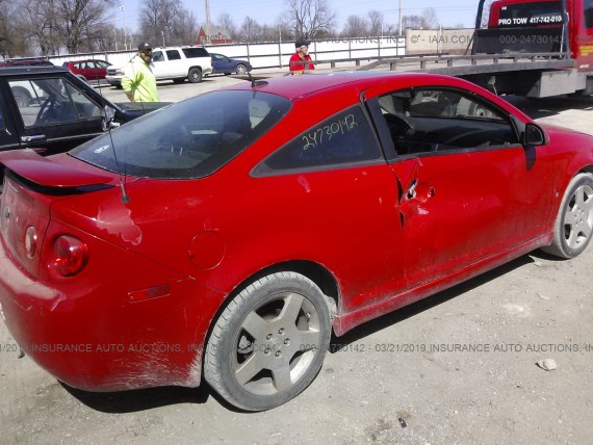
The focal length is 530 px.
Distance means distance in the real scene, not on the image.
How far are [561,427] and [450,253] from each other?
3.73 feet

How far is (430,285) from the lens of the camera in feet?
10.7

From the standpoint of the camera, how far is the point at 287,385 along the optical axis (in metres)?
2.73

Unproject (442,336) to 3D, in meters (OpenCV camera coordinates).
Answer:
(0.93, 0.72, 3.36)

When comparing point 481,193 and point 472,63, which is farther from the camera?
point 472,63

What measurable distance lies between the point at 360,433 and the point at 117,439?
1.16m

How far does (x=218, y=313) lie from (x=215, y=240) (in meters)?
0.36

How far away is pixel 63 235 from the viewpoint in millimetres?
2166

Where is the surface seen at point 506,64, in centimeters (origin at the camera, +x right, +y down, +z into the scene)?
(388, -292, 980)

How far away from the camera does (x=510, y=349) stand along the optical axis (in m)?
3.21

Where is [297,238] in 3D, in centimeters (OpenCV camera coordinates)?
(0, 8, 256)

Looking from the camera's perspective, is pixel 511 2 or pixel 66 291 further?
pixel 511 2

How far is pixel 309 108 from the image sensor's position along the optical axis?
109 inches

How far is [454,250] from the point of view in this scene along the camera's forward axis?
3.31 meters

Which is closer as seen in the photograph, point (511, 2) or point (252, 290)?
point (252, 290)

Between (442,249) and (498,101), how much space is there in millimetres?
1199

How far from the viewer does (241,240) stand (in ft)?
7.82

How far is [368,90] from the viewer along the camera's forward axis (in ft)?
9.78

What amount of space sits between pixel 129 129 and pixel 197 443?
186cm

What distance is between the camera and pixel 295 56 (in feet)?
33.1

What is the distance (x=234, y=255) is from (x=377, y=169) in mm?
978

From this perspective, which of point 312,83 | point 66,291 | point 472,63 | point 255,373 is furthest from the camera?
point 472,63

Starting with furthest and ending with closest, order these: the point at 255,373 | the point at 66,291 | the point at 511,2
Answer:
1. the point at 511,2
2. the point at 255,373
3. the point at 66,291
